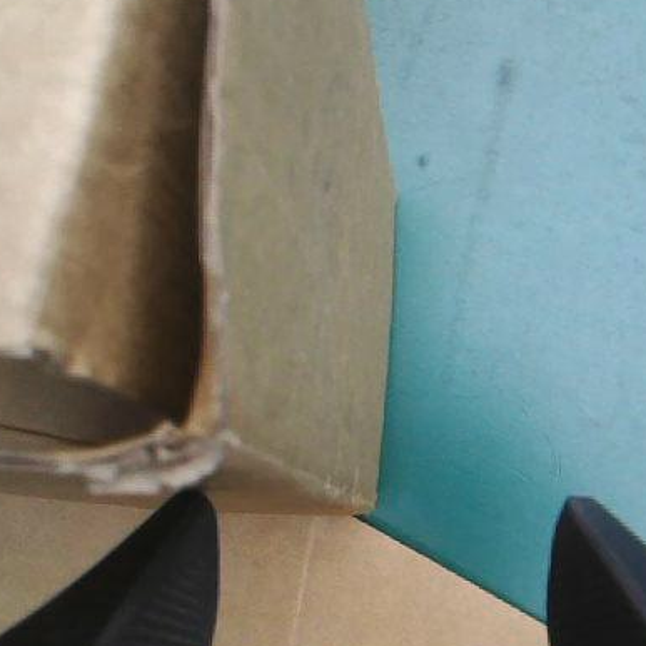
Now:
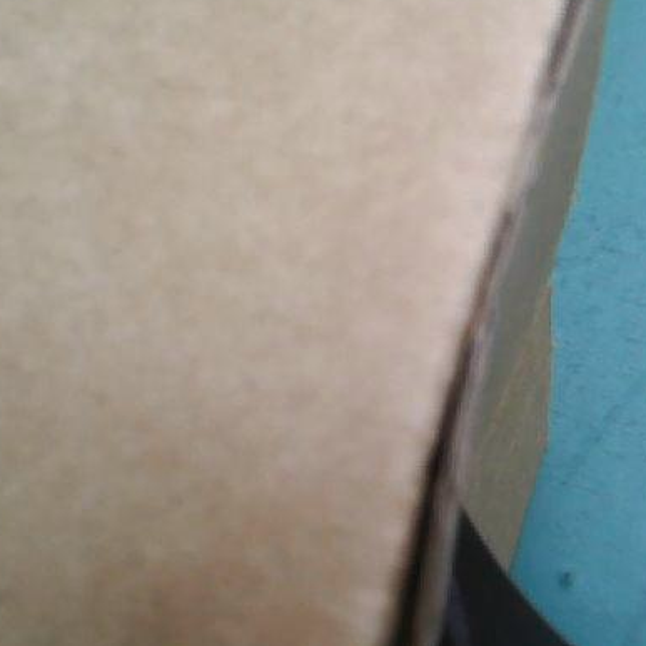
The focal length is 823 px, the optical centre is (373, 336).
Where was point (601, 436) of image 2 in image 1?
[423, 37]
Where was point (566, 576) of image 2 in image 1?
[422, 160]
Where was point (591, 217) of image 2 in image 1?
out of view
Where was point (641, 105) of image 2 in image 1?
out of view
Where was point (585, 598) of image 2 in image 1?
[439, 171]
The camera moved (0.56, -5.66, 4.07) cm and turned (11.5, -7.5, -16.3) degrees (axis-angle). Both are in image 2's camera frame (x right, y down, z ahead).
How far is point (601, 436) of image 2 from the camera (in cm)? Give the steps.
In image 1: (423, 37)
Lens distortion: small
With the camera's turn undone = (423, 37) rotated by (-11.5, 7.5, 16.3) degrees = (584, 247)
Disparity in y = 247 - 436 = -189 px
Pixels from centre = 247 - 336 = -89 px
Depth = (focal length * move down - pixels from centre * move ahead) / disparity = (823 * (-5.66) - (-89) * 4.07) / (-189) = (-4658.18 - (-362.23)) / (-189) = -4295.95 / (-189) = 22.7 cm
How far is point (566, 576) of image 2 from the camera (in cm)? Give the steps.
In image 1: (422, 160)
Lens distortion: small
With the camera's turn undone = (422, 160) rotated by (-11.5, 7.5, 16.3) degrees = (553, 360)
Disparity in y = 360 - 576 = -216 px
Pixels from centre = 360 - 336 = 24 px
Depth = (focal length * move down - pixels from centre * move ahead) / disparity = (823 * (-5.66) - 24 * 4.07) / (-216) = (-4658.18 - 97.68) / (-216) = -4755.86 / (-216) = 22.0 cm
